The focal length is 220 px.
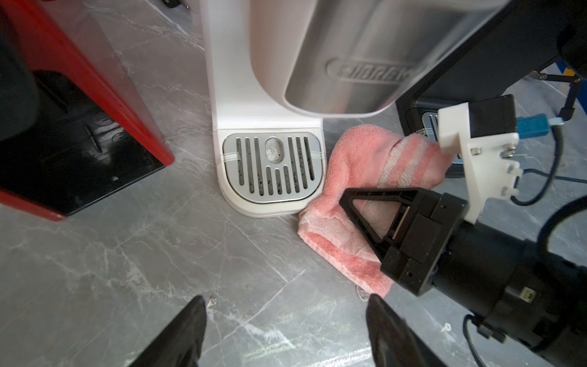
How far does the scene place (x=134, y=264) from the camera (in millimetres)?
189

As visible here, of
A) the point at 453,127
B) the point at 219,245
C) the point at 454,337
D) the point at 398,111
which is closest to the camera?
the point at 453,127

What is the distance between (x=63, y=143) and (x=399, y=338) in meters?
0.288

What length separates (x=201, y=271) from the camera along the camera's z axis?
200 millimetres

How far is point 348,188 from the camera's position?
21.7cm

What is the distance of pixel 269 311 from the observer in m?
0.204

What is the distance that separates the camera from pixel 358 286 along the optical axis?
23.1cm

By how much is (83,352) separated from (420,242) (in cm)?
26.1

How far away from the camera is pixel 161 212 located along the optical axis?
206 millimetres

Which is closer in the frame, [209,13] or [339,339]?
[209,13]

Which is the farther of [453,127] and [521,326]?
[453,127]

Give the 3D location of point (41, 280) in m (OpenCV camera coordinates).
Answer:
(-0.202, 0.073, 0.170)

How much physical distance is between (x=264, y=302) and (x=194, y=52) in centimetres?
27.8

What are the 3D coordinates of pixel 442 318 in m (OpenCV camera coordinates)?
(0.162, 0.137, 0.244)

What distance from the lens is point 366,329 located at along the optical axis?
22.1cm

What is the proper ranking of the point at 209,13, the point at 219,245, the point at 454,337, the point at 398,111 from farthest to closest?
the point at 398,111
the point at 454,337
the point at 219,245
the point at 209,13

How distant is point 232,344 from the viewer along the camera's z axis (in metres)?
0.189

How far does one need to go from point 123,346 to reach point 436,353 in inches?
11.53

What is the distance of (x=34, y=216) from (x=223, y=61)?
0.204 m

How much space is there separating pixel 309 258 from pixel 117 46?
30.7 centimetres

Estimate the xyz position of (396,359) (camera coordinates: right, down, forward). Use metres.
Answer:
(0.034, 0.055, 0.074)

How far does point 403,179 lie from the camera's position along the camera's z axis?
20.5 centimetres
